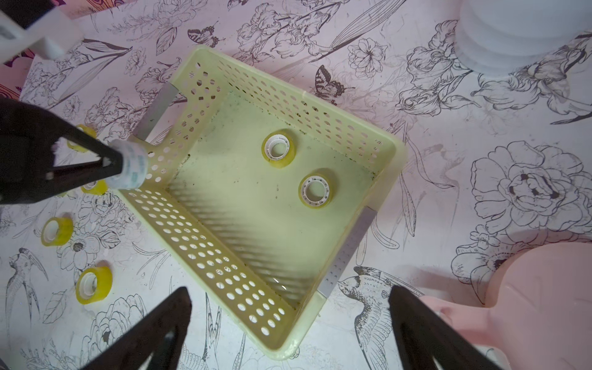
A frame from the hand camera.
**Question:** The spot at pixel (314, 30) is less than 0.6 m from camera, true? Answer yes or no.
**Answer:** yes

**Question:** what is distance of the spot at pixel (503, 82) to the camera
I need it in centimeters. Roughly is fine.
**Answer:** Approximately 25 cm.

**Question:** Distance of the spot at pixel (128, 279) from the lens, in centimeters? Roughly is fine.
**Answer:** About 32 cm.

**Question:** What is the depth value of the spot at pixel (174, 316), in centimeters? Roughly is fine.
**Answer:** Depth: 9 cm.

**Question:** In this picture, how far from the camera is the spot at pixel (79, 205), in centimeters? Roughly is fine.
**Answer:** It's roughly 38 cm from the lens.

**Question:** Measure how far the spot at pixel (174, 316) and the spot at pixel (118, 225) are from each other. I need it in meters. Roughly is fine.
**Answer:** Straight line: 0.36 m.

